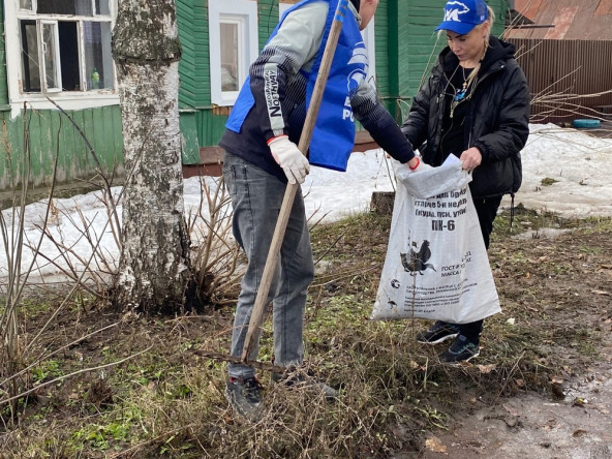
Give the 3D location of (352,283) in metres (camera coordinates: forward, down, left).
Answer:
(5.33, 0.37, -0.31)

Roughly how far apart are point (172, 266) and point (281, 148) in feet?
6.04

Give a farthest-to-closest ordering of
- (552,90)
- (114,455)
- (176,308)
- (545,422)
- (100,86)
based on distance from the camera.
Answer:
(552,90)
(100,86)
(176,308)
(545,422)
(114,455)

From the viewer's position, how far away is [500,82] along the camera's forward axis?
12.0 ft

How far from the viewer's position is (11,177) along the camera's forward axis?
2.84 metres

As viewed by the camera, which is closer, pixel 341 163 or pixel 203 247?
pixel 341 163

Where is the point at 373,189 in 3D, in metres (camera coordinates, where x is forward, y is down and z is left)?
(9.68, -0.49, -0.83)

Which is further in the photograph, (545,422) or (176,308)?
(176,308)

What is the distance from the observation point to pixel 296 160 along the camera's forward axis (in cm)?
278

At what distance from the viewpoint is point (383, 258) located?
6043 mm

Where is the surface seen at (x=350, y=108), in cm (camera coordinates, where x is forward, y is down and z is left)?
(308, -47, -18)

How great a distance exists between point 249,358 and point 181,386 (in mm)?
516

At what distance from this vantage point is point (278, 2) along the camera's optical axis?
1098cm

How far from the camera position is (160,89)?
14.4 ft

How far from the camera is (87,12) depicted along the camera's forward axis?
8714 mm

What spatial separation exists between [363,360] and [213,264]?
137 centimetres

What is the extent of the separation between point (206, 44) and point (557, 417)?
25.1 feet

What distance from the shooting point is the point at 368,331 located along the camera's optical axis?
381 cm

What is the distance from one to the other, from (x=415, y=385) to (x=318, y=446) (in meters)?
0.88

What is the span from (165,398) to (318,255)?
10.2ft

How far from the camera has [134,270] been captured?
441 cm

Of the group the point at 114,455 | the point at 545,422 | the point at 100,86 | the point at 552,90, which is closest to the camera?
the point at 114,455

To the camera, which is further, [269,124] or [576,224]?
[576,224]
